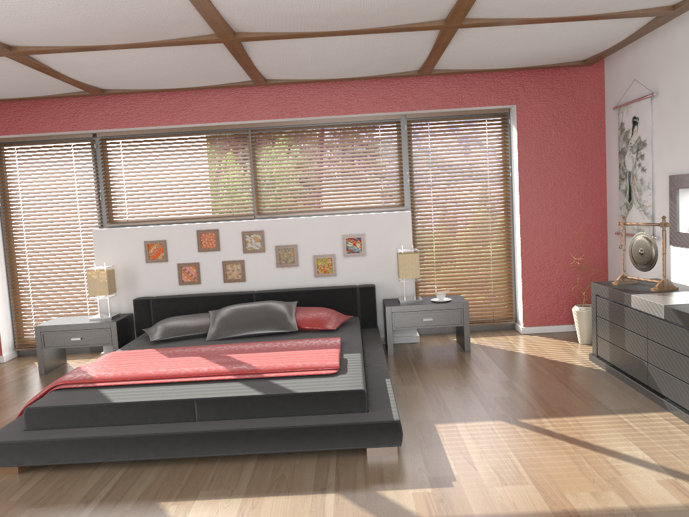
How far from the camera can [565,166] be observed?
5431 mm

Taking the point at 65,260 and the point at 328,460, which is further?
the point at 65,260

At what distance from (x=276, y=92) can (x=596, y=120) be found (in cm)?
290

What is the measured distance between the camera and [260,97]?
212 inches

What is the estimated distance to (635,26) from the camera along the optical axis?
4.01 meters

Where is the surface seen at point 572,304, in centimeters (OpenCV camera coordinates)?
(212, 43, 555)

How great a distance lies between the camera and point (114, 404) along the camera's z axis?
3.20m

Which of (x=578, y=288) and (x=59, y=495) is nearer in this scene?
(x=59, y=495)

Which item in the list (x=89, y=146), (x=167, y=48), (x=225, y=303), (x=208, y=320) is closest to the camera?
(x=167, y=48)

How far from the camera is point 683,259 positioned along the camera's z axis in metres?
4.25

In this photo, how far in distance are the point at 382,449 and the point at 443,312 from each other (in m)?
2.11

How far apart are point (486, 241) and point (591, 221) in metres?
0.95

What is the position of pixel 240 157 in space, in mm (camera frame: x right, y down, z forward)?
(-982, -957, 5637)

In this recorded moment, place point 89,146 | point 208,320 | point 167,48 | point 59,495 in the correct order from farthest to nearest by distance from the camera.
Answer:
1. point 89,146
2. point 208,320
3. point 167,48
4. point 59,495

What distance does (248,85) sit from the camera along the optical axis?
515 cm

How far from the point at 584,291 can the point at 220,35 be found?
3.91 metres

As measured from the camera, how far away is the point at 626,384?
396 centimetres

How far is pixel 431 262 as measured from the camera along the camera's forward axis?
569cm

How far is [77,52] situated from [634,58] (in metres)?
4.17

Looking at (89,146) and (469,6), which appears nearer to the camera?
(469,6)

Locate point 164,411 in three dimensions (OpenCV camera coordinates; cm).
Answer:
(-96, 82, 319)

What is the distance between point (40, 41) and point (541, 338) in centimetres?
448

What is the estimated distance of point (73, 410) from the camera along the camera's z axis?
3.20 metres
